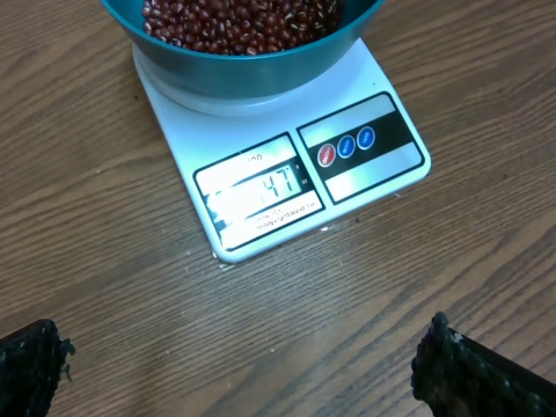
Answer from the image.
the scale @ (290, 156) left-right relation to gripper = Right.
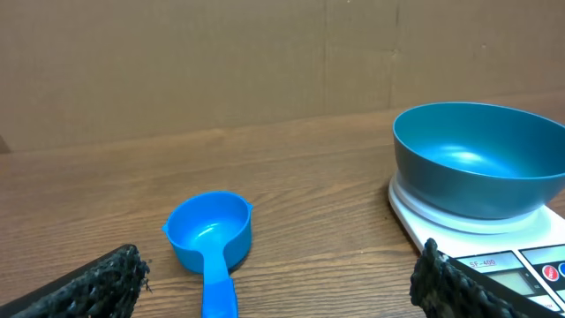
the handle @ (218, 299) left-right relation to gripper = Left.
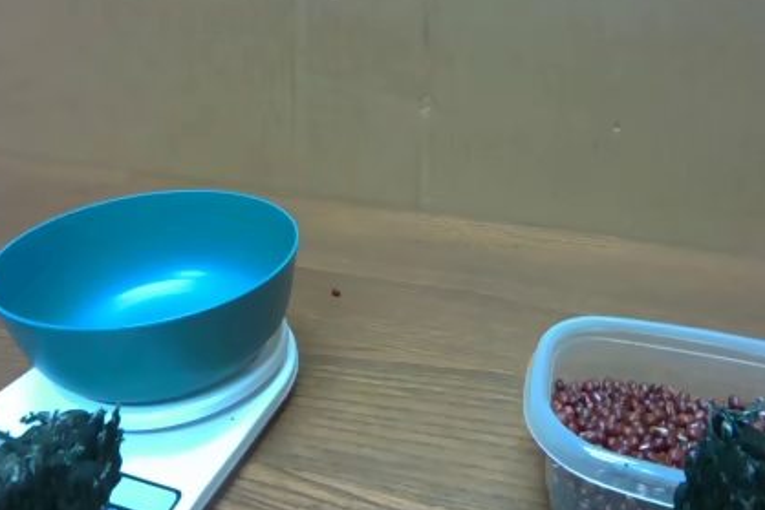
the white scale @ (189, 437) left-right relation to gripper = Left.
